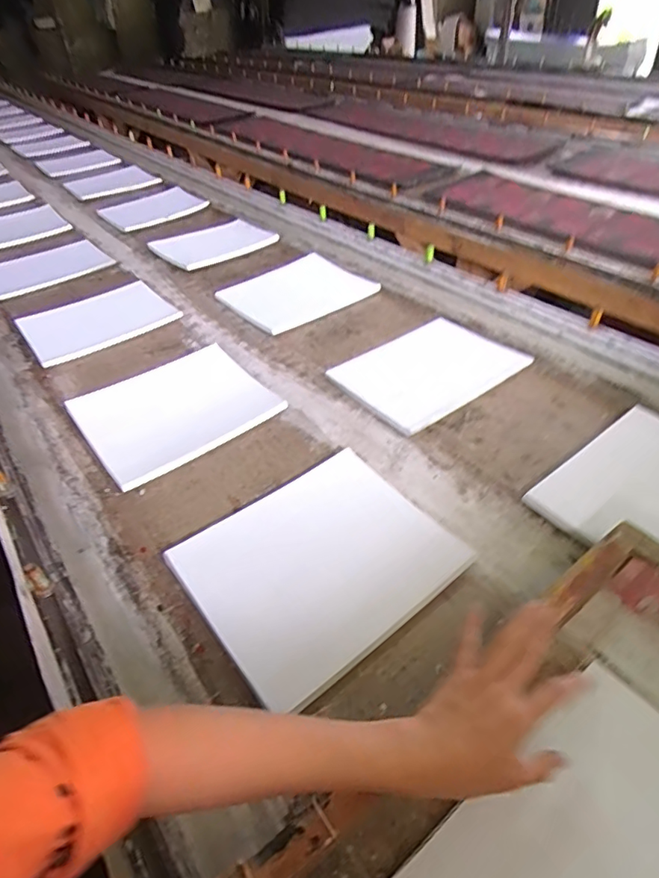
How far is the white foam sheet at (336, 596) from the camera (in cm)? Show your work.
Edges: (253, 691), (468, 546)
Physical span ≈ 30.1 cm
Apparent span = sqrt((468 - 253)^2 + (691 - 546)^2) = 259 px
Focal length ≈ 510 px
Depth = focal length * physical span / apparent span = 510 * 30.1 / 259 = 59.3 cm
